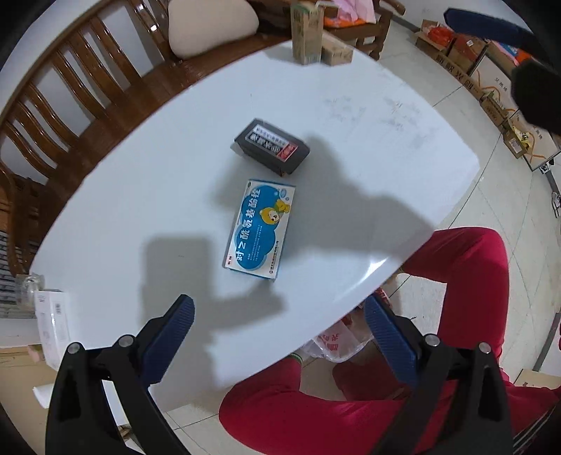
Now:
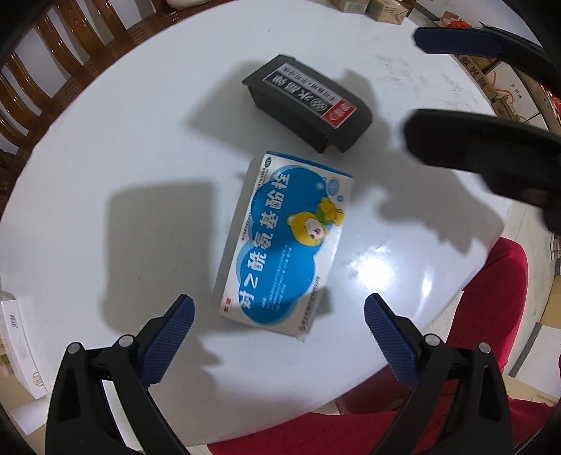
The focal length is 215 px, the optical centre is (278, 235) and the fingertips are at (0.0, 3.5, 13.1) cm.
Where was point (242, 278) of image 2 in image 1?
[237, 244]
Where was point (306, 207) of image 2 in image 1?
[269, 205]
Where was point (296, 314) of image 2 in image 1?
[267, 263]
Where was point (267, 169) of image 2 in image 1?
[248, 188]
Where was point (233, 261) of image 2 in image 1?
[233, 236]
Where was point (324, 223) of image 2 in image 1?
[278, 212]
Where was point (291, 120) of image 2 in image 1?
[262, 160]
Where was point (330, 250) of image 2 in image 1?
[283, 226]
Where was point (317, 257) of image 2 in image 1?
[276, 230]
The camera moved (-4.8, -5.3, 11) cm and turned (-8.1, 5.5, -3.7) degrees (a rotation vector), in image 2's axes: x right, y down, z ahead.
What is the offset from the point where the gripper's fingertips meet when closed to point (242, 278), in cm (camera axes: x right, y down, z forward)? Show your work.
Match in image 1: (237, 244)
Lens distortion: small
With the camera's turn undone = (237, 244) rotated by (8.1, -5.5, 3.7) degrees = (215, 210)
Disparity in y = 210 - 278 = -68 px
Pixels from centre = 210 - 235 = -25 px
Depth = (focal length * move down - pixels from centre * move ahead) / disparity = (215 * (-5.3) - (-25) * 11) / (-68) = (-1139.5 - (-275)) / (-68) = -864.5 / (-68) = 12.7 cm
Right of the camera = (x - centre x) * depth / focal length = (242 - 278) * 12.7 / 215 = -2.1 cm
Down from the camera = (y - centre y) * depth / focal length = (278 - 235) * 12.7 / 215 = 2.5 cm
From the fingertips = (right, down, depth) - fingertips = (-2.1, 2.5, 12.7) - (0.0, 3.5, 13.1) = (-2.1, -1.0, -0.4) cm
Would the fingertips close on that exact spot? maybe
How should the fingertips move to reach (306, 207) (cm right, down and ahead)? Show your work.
Match in image 1: (269, 205)
Lens distortion: small
With the camera's turn undone = (269, 205) rotated by (8.1, -5.5, 3.7) degrees = (251, 172)
Disparity in x = 251 - 306 = -55 px
Pixels from centre = 251 - 278 = -27 px
Depth = (focal length * move right - pixels from centre * move ahead) / disparity = (215 * (-4.8) - (-27) * 11) / (-55) = (-1032 - (-297)) / (-55) = -735 / (-55) = 13.4 cm
Right of the camera = (x - centre x) * depth / focal length = (306 - 278) * 13.4 / 215 = 1.7 cm
Down from the camera = (y - centre y) * depth / focal length = (207 - 235) * 13.4 / 215 = -1.7 cm
From the fingertips = (right, down, depth) - fingertips = (1.7, -1.7, 13.4) - (0.0, 3.5, 13.1) = (1.7, -5.2, 0.3) cm
Would the fingertips close on that exact spot? no
